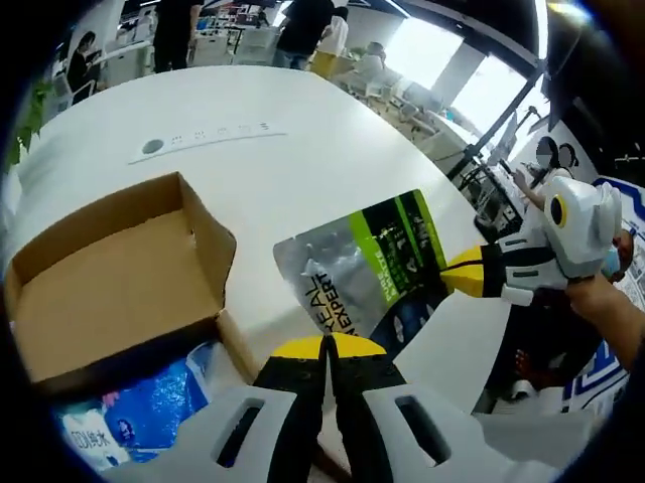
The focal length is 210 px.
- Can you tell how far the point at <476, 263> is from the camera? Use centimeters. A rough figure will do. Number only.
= 17
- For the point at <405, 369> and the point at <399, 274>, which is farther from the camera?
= point at <405, 369>
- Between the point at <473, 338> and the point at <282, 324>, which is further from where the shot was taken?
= point at <473, 338>
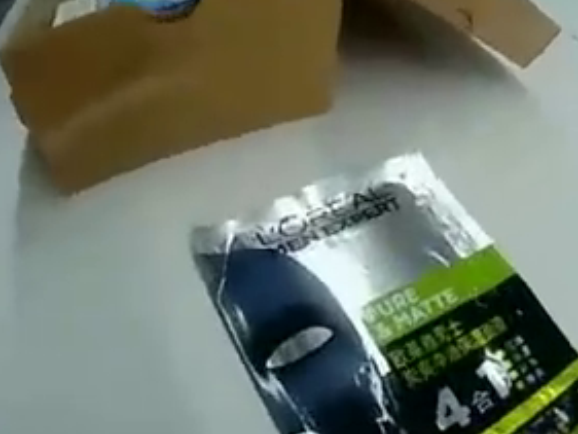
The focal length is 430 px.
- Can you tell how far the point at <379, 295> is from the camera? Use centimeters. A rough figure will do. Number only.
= 17
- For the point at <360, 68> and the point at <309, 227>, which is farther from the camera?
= point at <360, 68>
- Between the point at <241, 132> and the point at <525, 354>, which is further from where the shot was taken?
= point at <241, 132>
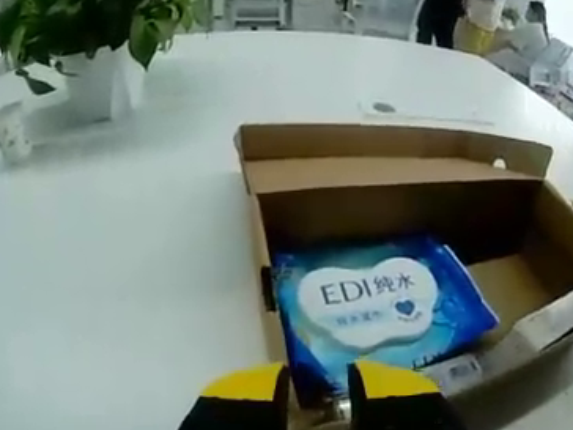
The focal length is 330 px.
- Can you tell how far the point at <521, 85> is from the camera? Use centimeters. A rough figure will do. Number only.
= 85
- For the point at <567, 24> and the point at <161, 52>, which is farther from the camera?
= point at <567, 24>
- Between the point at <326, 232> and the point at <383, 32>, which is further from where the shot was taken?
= point at <383, 32>
